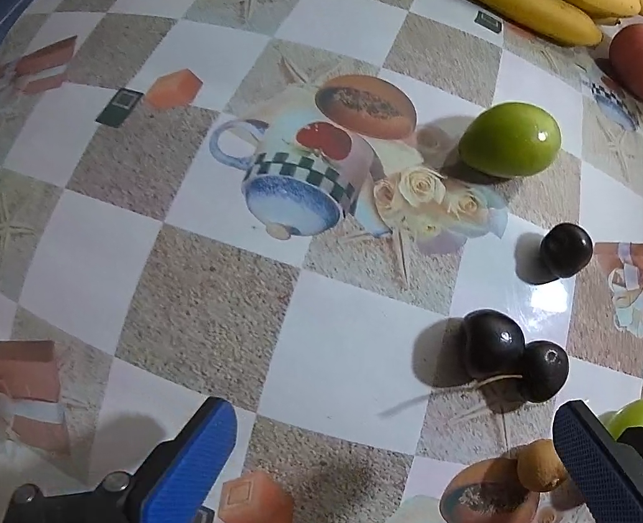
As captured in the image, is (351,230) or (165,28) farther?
(165,28)

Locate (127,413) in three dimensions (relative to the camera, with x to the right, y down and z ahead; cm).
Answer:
(-8.4, 6.1, 13.7)

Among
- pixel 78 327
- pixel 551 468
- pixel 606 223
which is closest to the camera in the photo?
pixel 551 468

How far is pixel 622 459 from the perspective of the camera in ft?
0.195

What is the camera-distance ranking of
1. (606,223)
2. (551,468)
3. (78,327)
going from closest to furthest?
1. (551,468)
2. (78,327)
3. (606,223)

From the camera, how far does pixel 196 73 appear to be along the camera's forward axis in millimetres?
186

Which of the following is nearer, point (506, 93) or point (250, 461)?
point (250, 461)

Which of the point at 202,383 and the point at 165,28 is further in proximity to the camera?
the point at 165,28

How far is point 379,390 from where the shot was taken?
0.484 feet

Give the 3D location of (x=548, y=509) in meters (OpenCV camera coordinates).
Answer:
(0.106, 0.122, 0.133)

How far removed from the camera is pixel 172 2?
0.201 meters

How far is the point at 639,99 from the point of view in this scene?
22.1cm

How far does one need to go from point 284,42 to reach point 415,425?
211 millimetres

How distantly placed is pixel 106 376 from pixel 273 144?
5.05 inches

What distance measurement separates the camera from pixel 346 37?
199 millimetres

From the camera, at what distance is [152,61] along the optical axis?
188mm

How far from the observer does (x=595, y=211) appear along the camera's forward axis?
18.1cm

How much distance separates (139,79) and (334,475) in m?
0.224

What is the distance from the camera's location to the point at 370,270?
16.2 cm

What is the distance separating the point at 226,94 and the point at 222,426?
0.157m

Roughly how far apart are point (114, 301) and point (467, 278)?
159mm

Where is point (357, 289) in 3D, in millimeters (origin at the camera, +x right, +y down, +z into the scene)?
(15, 12, 159)

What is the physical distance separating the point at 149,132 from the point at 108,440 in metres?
0.144
